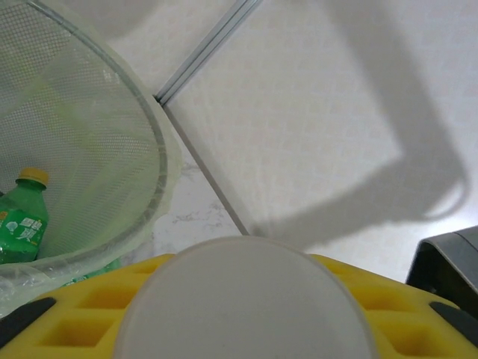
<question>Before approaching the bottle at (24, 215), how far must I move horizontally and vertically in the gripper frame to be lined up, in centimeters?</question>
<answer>Left 26 cm; down 14 cm.</answer>
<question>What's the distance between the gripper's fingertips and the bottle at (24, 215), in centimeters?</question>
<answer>Roughly 36 cm.</answer>
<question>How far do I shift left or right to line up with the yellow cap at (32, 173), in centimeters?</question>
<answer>Left 26 cm.</answer>
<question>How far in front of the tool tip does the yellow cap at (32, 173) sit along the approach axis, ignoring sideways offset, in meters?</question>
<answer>Roughly 0.24 m.</answer>
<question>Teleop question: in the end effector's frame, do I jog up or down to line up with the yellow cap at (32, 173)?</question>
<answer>Down.</answer>
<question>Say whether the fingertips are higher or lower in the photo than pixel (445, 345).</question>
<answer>Higher.</answer>
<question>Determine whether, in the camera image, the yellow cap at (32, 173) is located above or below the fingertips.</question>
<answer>Above.</answer>
